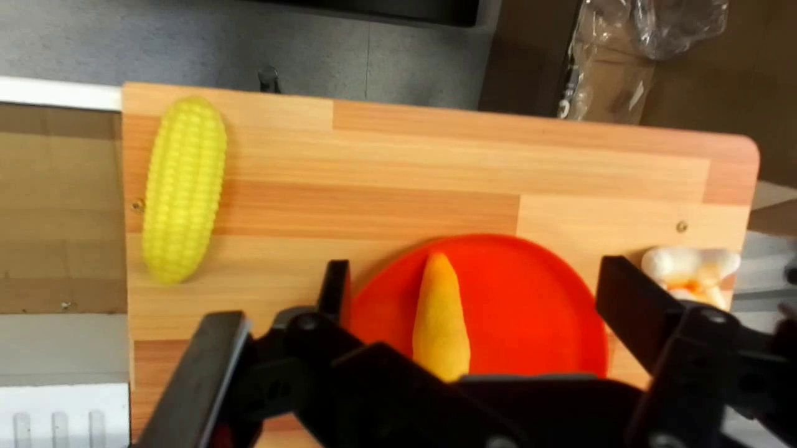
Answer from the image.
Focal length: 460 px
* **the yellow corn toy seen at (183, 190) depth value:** 8.6 inches
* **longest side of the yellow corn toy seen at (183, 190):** 3.7 inches
